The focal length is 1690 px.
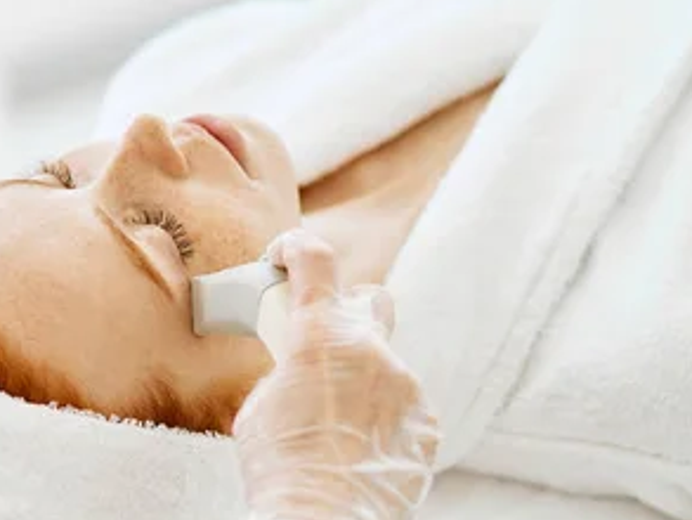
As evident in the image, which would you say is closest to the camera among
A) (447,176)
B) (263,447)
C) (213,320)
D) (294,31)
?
(263,447)

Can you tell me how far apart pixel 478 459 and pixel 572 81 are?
1.12 ft

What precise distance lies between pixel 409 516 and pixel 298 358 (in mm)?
114

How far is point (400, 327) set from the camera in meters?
1.33

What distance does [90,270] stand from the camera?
1.17 meters

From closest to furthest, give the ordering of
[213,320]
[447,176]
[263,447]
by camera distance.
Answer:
[263,447], [213,320], [447,176]

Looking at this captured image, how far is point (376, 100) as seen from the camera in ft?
5.09

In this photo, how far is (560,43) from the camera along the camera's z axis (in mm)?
1500

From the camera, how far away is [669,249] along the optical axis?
4.36 feet

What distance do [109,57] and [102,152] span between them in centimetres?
137

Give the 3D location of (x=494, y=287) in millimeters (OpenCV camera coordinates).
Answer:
(119, 22, 1364)

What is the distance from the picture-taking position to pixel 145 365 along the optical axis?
3.81 ft

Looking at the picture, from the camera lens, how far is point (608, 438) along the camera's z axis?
129 cm

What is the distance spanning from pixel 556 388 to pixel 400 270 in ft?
0.52

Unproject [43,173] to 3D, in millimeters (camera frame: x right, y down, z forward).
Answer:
(-230, -66, 1280)

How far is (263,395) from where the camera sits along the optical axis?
39.1 inches

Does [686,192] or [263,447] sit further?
[686,192]

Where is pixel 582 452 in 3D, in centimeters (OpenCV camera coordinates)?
(18, 15, 131)

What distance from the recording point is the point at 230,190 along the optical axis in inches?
51.3

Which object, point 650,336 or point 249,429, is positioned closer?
point 249,429

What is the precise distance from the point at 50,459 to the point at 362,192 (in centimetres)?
52

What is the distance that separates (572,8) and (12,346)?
644 mm
